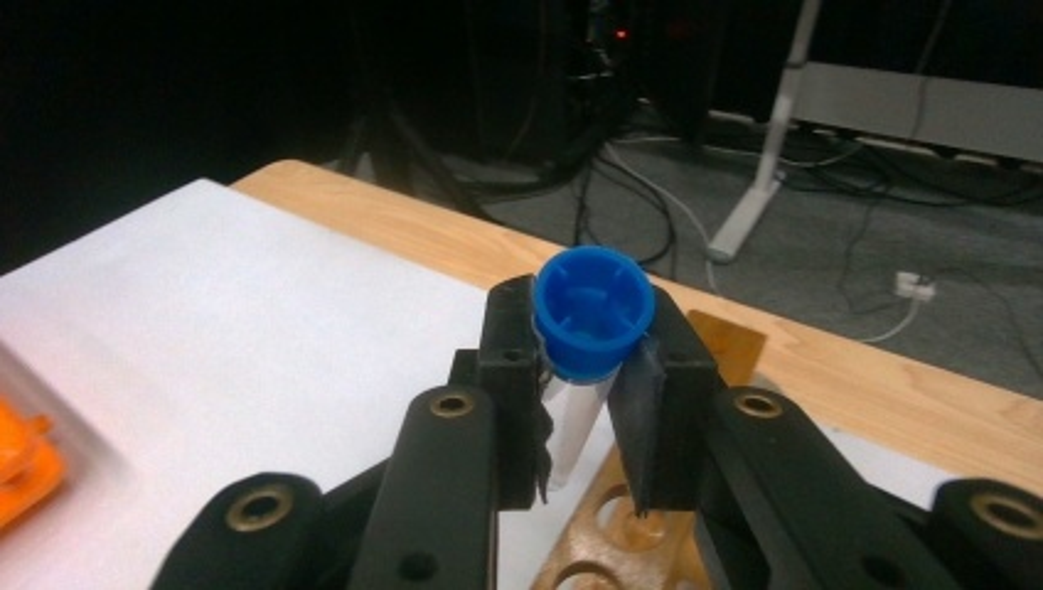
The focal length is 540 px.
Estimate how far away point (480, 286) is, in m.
0.43
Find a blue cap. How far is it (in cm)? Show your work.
Location: (596, 301)
Opposite edges: (594, 247), (594, 379)
Size in the image = 379 - 247 = 132 px
Physical size ≈ 2.2 cm
Depth = focal length · physical size / size in the image = 540 · 2.2 / 132 = 9.0 cm
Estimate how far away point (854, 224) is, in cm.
148.7
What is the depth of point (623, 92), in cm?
191.2
